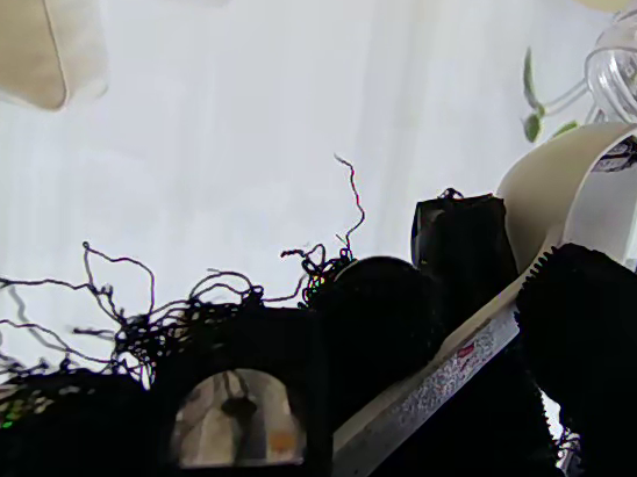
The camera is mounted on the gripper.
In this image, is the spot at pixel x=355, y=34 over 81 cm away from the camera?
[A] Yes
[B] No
[B]
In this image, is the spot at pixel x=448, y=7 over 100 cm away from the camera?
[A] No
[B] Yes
[A]
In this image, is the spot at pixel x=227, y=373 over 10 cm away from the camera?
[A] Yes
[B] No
[B]
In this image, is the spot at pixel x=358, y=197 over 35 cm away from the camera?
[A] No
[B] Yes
[B]
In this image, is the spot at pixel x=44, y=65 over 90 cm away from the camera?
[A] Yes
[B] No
[B]
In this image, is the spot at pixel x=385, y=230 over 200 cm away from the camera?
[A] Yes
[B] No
[B]
